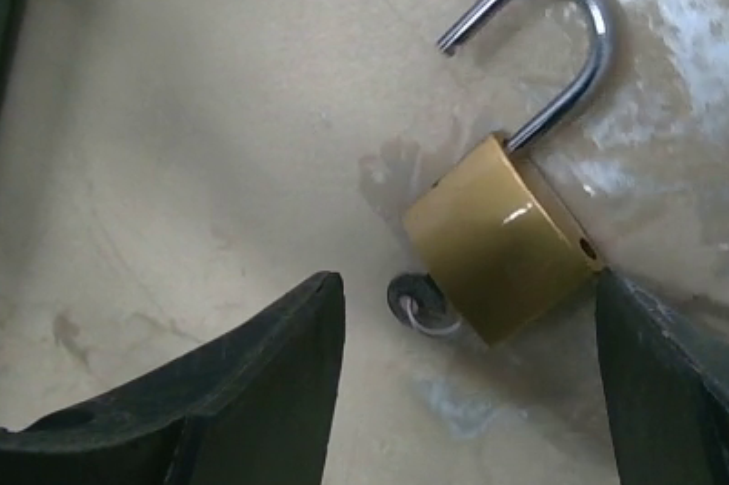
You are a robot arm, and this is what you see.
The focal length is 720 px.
How far ahead, along the approach direction, is the brass padlock from the gripper fingers (cm)?
Answer:
0.5
In the left-right direction, how far is the brass padlock from the fingers (cm)?
Answer:
0.6 right
